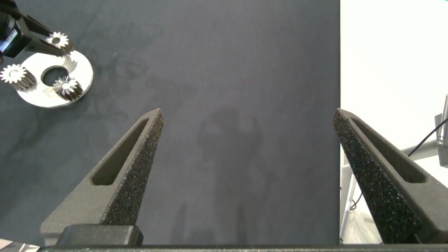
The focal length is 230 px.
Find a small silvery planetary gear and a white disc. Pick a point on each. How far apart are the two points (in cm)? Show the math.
Small silvery planetary gear: at (16, 75), depth ≈ 42.1 cm
White disc: at (40, 95), depth ≈ 44.2 cm
Offset across the image ≈ 4.3 cm
Depth offset = 44.2 − 42.1 = 2.1 cm
Straight-line distance = √(offset across the image² + depth offset²) = √(4.3² + 2.1²) = 4.8 cm
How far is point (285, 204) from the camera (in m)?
0.438
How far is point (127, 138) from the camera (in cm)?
9.7
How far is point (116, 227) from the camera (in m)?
0.064
